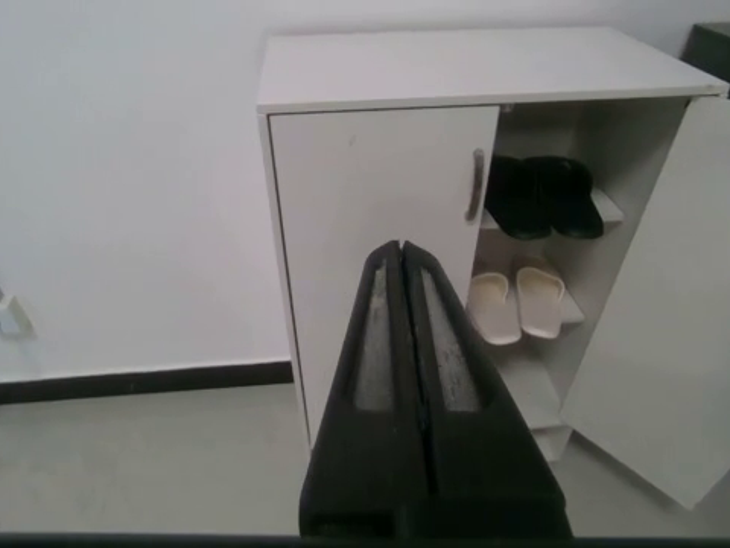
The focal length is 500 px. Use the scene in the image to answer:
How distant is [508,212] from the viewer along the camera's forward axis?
0.784 metres

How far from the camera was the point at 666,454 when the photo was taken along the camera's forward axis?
87.4 centimetres

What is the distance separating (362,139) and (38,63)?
56.8 centimetres

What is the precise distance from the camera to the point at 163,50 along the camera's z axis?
778mm

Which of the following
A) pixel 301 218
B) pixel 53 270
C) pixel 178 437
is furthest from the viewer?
pixel 178 437

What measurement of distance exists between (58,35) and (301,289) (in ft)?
1.765

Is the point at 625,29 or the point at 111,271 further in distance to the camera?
the point at 111,271

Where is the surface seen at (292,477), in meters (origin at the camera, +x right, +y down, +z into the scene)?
(-0.164, 0.459, 1.116)

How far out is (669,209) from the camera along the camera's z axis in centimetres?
69.9

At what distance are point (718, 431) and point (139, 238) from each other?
107.6 centimetres

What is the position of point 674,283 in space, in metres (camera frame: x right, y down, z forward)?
(0.461, 0.015, 0.742)

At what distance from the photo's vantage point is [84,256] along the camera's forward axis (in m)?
0.998

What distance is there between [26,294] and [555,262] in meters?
1.123

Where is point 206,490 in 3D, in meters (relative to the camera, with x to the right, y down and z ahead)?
(-0.354, 0.482, 1.091)

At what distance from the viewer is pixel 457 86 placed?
57.8 cm

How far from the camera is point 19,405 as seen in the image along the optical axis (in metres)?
1.235

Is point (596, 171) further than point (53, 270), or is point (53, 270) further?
point (53, 270)

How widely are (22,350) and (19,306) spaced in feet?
0.486

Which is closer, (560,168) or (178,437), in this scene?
(560,168)

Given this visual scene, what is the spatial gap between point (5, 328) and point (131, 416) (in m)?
0.347

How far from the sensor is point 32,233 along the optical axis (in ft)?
3.123

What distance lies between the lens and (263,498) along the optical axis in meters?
1.079

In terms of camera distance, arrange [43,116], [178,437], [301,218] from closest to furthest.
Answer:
[301,218]
[43,116]
[178,437]
